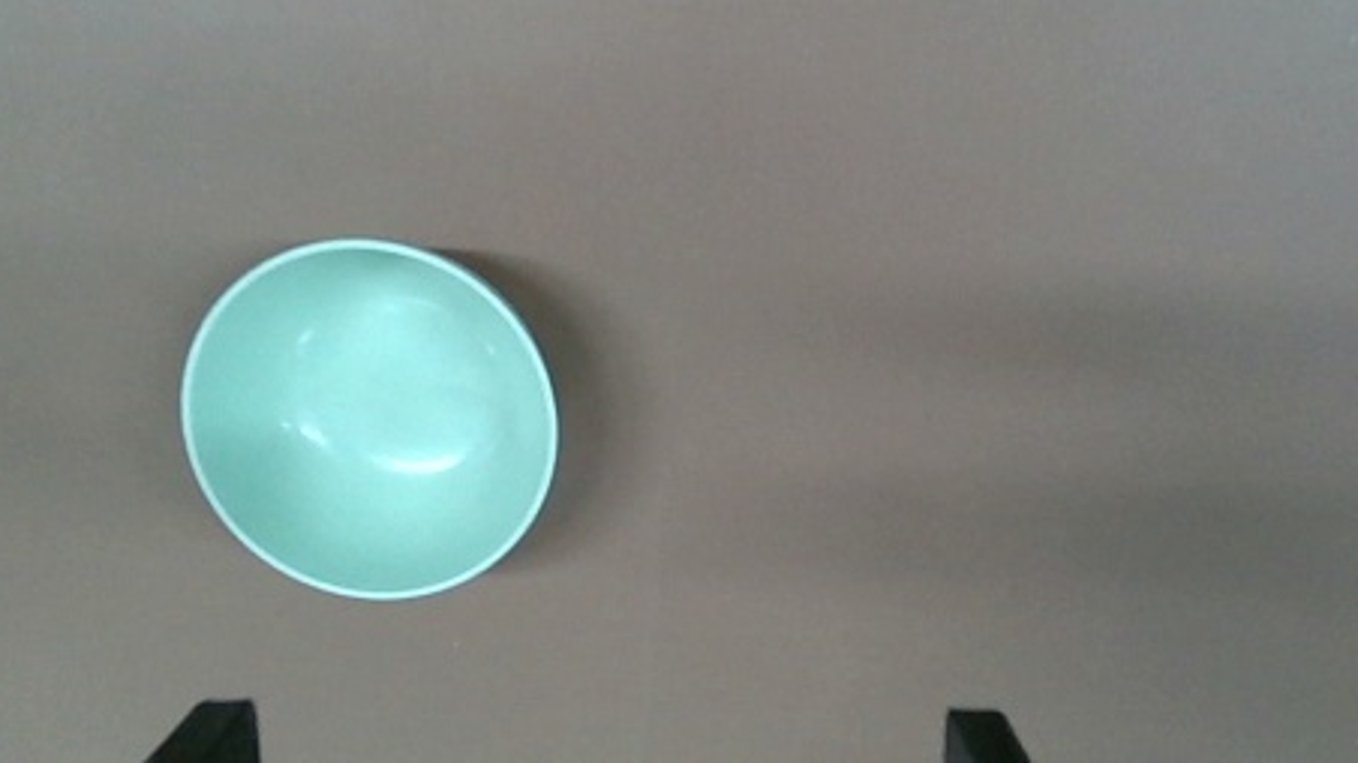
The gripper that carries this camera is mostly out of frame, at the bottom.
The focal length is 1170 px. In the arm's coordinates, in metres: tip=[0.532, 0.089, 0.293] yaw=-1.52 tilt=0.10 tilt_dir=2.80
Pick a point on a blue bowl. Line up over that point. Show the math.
Blue bowl: pixel (365, 389)
Spot straight below the gripper: (682, 308)
Error right in the image ~ -0.126 m
Error up in the image ~ -0.031 m
Image right, in the arm's axes = (cos(yaw), sin(yaw)) = (cos(-1.52), sin(-1.52)) = (0.051, -0.999)
Image up, in the arm's axes = (-sin(yaw), cos(yaw)) = (0.999, 0.051)
Move = error right * image right + error up * image up = -0.126 * (0.051, -0.999) + (-0.031) * (0.999, 0.051) = (-0.037, 0.124) m
Goal = tip + move = (0.532, 0.089) + (-0.037, 0.124) = (0.495, 0.213) m
Length of the move = sqrt((-0.037)**2 + 0.124**2) = 0.129 m
Lined up before moving (within 0.02 m)? 0.129 >= 0.02, so no
